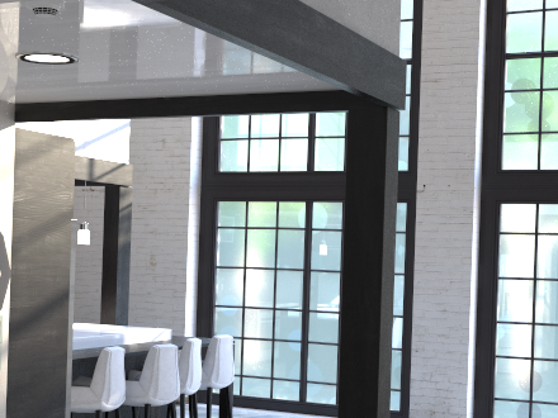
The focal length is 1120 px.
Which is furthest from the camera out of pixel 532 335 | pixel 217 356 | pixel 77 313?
pixel 77 313

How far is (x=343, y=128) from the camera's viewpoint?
38.3 feet

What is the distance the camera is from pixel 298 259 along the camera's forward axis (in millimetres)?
11784

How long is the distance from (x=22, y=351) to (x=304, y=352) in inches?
256

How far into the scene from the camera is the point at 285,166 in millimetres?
11898

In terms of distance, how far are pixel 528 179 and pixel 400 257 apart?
1.46m

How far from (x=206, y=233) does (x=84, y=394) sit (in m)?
4.74

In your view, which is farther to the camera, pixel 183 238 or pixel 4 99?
pixel 183 238

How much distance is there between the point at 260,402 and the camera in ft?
38.7

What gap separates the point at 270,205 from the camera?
470 inches

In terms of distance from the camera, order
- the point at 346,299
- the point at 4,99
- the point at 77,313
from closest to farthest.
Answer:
1. the point at 346,299
2. the point at 4,99
3. the point at 77,313

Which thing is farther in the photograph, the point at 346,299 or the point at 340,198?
the point at 340,198

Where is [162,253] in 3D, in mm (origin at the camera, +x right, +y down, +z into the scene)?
(-1253, 486, 12066)

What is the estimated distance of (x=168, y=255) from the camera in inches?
474

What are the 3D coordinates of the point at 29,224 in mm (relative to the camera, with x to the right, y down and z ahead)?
(-1221, 77, 5434)

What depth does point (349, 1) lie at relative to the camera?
13.0ft

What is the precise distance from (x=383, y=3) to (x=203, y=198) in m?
8.00

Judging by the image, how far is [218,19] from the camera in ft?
9.77

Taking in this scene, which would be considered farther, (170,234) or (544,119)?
(170,234)

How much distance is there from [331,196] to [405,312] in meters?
1.40

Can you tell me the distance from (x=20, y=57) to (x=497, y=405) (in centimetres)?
797

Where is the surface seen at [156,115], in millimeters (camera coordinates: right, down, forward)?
(-534, -406, 4892)

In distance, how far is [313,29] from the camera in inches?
142
